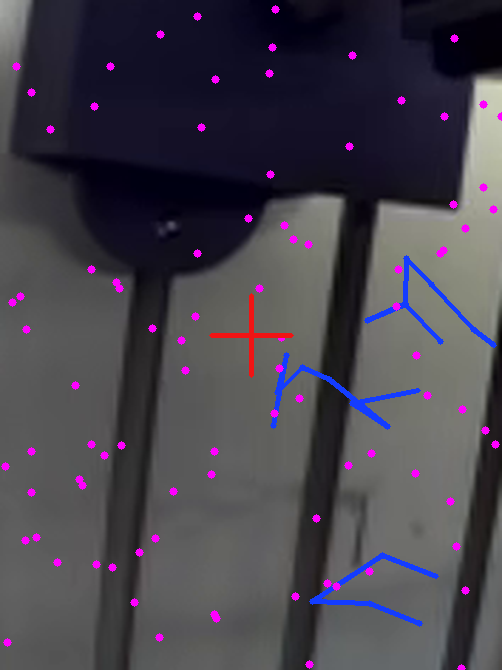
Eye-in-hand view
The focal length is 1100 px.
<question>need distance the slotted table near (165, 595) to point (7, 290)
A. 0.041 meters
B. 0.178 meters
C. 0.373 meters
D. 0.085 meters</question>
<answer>D</answer>
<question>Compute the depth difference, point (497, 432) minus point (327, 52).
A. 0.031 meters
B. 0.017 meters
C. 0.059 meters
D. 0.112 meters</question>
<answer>D</answer>
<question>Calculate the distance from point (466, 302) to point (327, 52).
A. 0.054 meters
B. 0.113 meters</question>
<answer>B</answer>
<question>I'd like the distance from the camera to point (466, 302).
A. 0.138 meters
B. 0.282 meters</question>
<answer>B</answer>
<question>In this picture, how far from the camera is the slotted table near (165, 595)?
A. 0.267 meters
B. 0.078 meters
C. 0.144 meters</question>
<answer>A</answer>
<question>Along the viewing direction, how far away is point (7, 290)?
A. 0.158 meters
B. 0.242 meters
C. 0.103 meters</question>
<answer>B</answer>
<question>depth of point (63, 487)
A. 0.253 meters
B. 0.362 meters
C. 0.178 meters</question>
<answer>A</answer>
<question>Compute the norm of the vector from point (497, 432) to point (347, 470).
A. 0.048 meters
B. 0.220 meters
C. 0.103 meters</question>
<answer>A</answer>
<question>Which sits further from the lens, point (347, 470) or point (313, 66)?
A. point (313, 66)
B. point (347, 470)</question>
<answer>B</answer>
